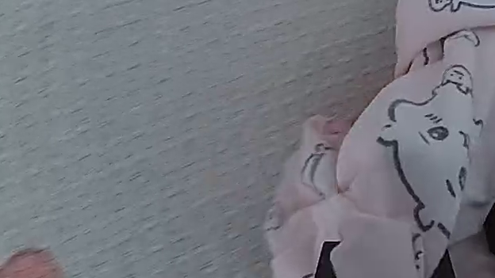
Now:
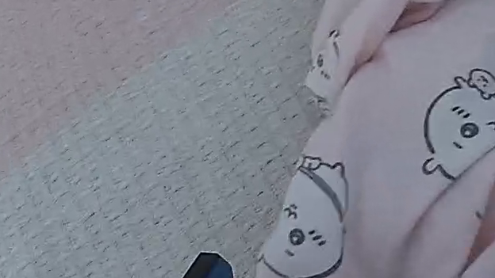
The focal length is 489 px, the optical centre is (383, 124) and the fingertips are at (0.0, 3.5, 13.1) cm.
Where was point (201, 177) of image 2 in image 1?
[56, 49]
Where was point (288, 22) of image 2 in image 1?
out of view
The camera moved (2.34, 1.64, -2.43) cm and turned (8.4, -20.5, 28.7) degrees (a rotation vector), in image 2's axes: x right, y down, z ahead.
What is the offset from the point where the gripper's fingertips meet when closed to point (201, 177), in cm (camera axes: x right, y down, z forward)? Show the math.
Same point in image 1: (56, 49)
Lens distortion: too large to triangulate
Estimated depth ~ 17.8 cm
Right of the camera ~ -7.0 cm
Down from the camera ~ 2.0 cm
From the fingertips = (right, down, depth) - fingertips = (-7.0, 2.0, 17.8) - (0.0, 3.5, 13.1) = (-7.0, -1.5, 4.7) cm
Is that point where the fingertips would close? no
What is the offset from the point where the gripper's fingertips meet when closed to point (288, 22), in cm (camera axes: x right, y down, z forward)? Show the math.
Same point in image 1: out of view, so can't triangulate
Estimated depth ~ 20.6 cm
Right of the camera = (x - centre x) * depth / focal length = (288 - 383) * 20.6 / 489 = -4.0 cm
Down from the camera = (y - centre y) * depth / focal length = (22 - 124) * 20.6 / 489 = -4.3 cm
From the fingertips = (right, down, depth) - fingertips = (-4.0, -4.3, 20.6) - (0.0, 3.5, 13.1) = (-4.0, -7.8, 7.5) cm
Is that point where the fingertips would close? no
